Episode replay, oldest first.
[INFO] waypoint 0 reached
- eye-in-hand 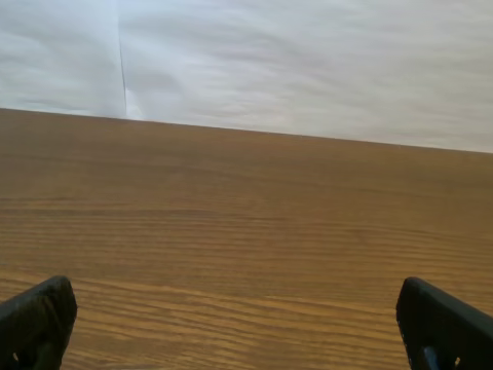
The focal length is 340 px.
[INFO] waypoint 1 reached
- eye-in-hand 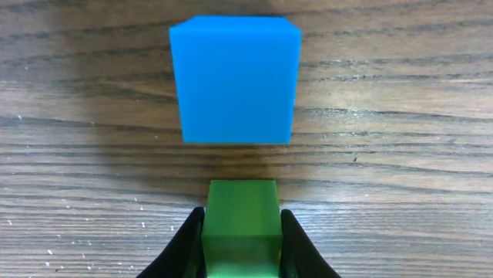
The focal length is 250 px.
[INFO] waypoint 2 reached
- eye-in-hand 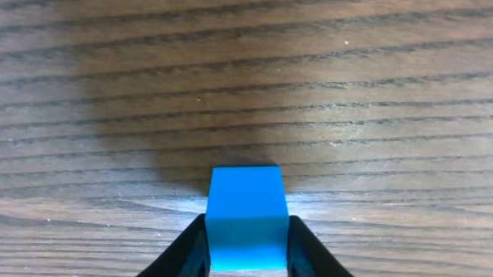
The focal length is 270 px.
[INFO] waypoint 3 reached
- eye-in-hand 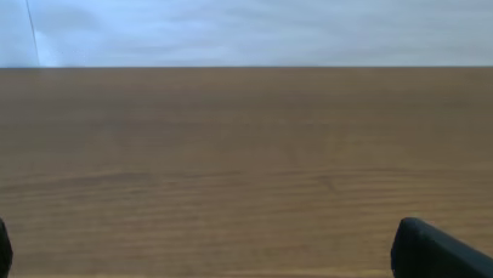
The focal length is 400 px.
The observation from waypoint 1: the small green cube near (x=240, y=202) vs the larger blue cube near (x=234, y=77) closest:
larger blue cube
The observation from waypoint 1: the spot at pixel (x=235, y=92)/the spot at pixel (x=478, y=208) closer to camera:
spot at pixel (x=235, y=92)
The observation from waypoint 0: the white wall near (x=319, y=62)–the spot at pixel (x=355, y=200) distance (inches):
9.5
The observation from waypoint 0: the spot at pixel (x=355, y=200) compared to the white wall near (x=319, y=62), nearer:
spot at pixel (x=355, y=200)
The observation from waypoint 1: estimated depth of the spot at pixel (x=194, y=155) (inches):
3.8
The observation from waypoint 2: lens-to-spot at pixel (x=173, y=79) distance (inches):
3.6
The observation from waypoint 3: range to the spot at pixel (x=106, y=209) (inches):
13.9
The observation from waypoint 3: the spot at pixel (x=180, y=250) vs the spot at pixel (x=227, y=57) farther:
spot at pixel (x=227, y=57)
